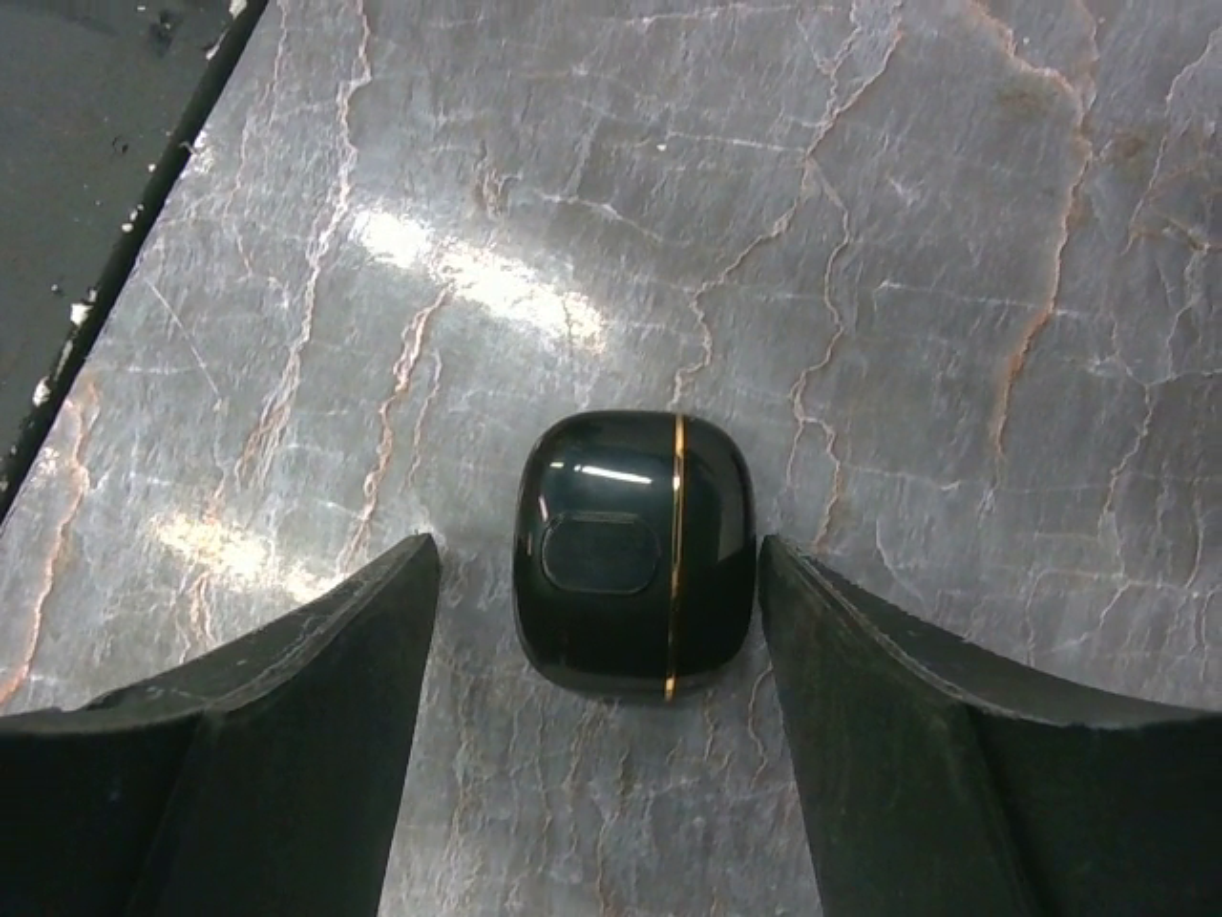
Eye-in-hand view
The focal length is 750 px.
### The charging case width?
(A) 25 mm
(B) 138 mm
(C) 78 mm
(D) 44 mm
D

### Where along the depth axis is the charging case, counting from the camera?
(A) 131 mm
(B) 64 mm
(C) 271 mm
A

